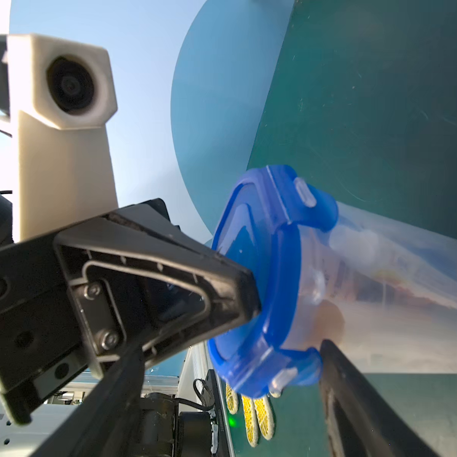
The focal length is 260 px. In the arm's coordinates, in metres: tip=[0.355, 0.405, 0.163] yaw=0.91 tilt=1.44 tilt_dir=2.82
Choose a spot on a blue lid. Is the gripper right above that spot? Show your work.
Blue lid: pixel (274, 203)
Where the gripper would land: (237, 361)
Gap right in the image ≈ 0.036 m
Gap up in the image ≈ 0.045 m
Image right, in the arm's axes = (cos(yaw), sin(yaw)) = (cos(0.91), sin(0.91)) = (0.614, 0.790)
Image up, in the arm's axes = (-sin(yaw), cos(yaw)) = (-0.790, 0.614)
Move = gap right × image right + gap up × image up = 0.036 × (0.614, 0.790) + 0.045 × (-0.790, 0.614) = (-0.013, 0.056) m
Target = tip + move = (0.355, 0.405) + (-0.013, 0.056) = (0.342, 0.461) m
Distance to move = √((-0.013)² + 0.056²) = 0.057 m
Lined up (within 0.02 m)? 0.057 ≥ 0.02, so no
